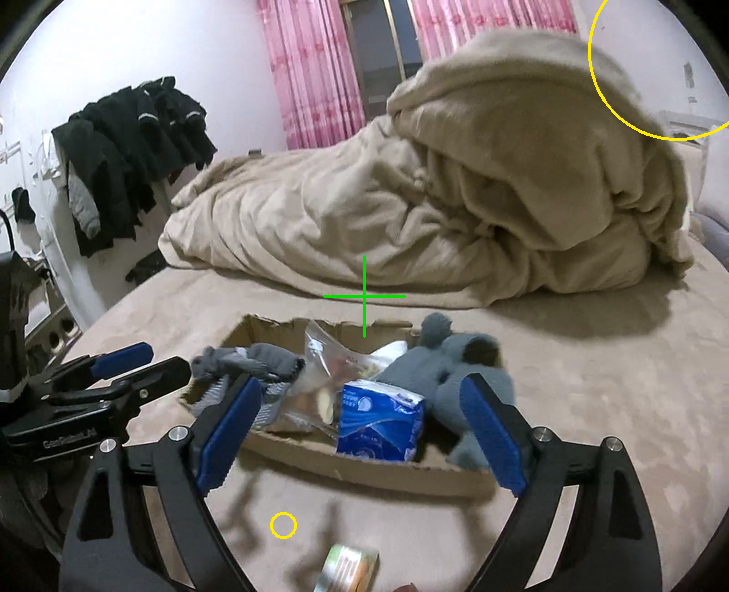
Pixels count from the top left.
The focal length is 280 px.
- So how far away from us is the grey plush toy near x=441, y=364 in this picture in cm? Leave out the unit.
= 19.0
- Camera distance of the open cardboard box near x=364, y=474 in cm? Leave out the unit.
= 16.0
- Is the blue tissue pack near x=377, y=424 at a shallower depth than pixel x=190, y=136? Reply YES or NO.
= YES
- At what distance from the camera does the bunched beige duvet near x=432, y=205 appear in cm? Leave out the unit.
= 36.5
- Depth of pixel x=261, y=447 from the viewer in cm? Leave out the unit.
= 18.8
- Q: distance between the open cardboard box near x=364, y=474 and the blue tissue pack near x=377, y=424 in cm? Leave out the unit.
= 3.7
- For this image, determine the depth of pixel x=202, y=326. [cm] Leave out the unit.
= 41.5
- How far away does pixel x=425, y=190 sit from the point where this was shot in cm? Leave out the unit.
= 36.2
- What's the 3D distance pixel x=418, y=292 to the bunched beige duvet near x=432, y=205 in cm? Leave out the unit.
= 12.2
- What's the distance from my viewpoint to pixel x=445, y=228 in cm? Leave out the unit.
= 35.9
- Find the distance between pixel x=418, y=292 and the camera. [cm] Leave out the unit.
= 38.2
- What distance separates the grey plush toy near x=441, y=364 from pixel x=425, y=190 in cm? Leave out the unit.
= 26.4
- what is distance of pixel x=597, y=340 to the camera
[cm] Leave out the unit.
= 25.3
